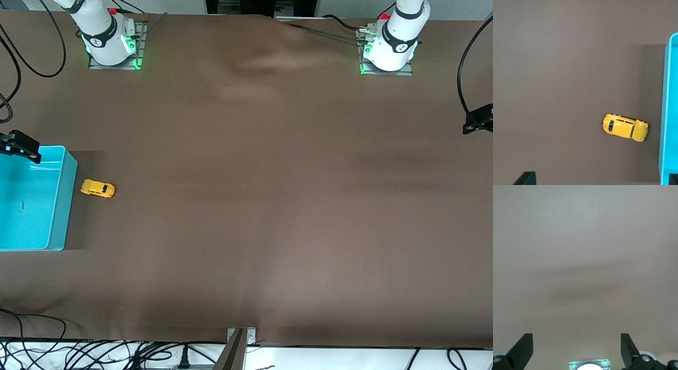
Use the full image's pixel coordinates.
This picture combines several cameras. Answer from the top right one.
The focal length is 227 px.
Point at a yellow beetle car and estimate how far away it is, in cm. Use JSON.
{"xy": [625, 127], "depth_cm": 50.9}
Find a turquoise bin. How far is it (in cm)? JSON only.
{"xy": [664, 119], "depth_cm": 45.2}
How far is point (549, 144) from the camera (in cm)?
55.3
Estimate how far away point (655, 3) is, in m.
0.509
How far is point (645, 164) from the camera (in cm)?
55.1
